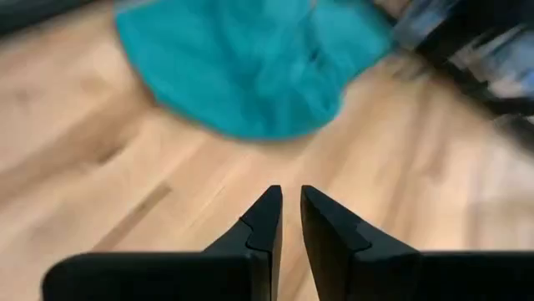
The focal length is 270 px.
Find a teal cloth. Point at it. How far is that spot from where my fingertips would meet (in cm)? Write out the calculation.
Where the fingertips would meet: pixel (294, 200), depth ≈ 11.0 cm
Teal cloth: pixel (247, 63), depth ≈ 27.9 cm
Ahead = object depth − fingertip depth = 27.9 − 11.0 = 16.9 cm
Right of the fingertips ≈ -3.3 cm
Down from the fingertips ≈ -11.2 cm
Distance = √(ahead² + right² + down²) = √(16.9² + (-3.3)² + (-11.2)²) = 20.5 cm
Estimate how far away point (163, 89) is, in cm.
24.6
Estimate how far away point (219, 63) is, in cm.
27.7
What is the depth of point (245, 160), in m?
0.244
